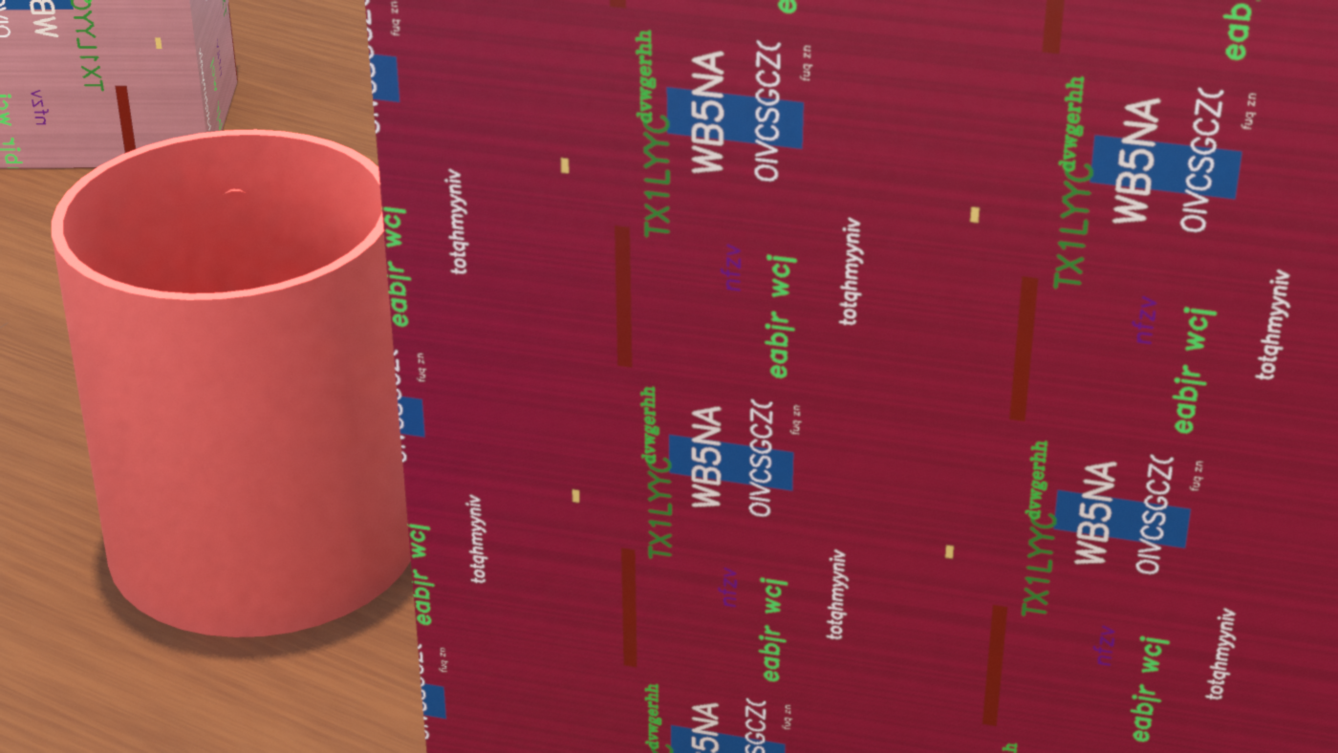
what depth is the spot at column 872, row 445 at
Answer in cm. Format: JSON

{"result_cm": 48.6}

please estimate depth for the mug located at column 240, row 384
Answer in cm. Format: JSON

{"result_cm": 63.5}

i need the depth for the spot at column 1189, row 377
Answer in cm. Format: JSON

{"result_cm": 45.9}

